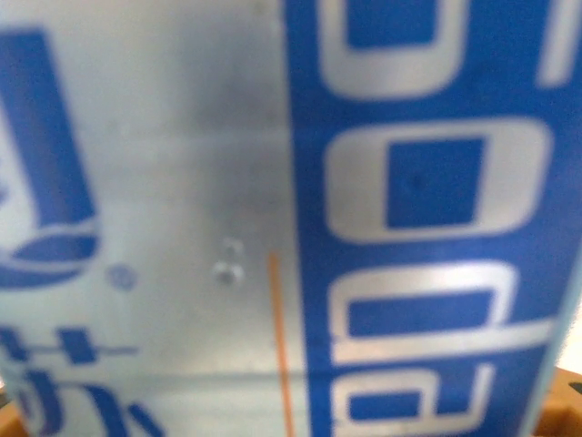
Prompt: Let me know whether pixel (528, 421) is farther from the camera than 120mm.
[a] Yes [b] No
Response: b

